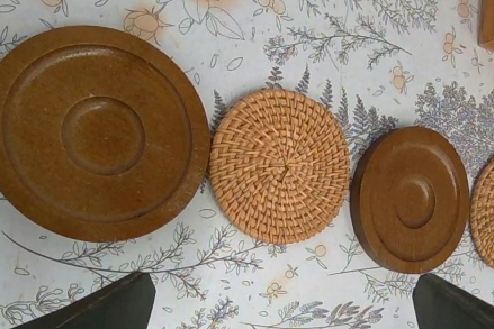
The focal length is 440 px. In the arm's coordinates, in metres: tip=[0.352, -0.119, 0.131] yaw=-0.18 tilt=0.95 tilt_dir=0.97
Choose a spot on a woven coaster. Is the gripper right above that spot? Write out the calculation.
Woven coaster: pixel (279, 153)
Going straight down, the gripper lands at: (184, 250)
Error right in the image ≈ 0.058 m
Error up in the image ≈ 0.058 m
Image right, in the arm's axes = (cos(yaw), sin(yaw)) = (cos(-0.18), sin(-0.18)) = (0.984, -0.179)
Image up, in the arm's axes = (-sin(yaw), cos(yaw)) = (0.179, 0.984)
Move = error right · image right + error up · image up = 0.058 · (0.984, -0.179) + 0.058 · (0.179, 0.984) = (0.067, 0.047) m
Target = tip + move = (0.352, -0.119) + (0.067, 0.047) = (0.419, -0.072) m
Length of the move = √(0.067² + 0.047²) = 0.082 m
Lined up (within 0.02 m)? 0.082 ≥ 0.02, so no
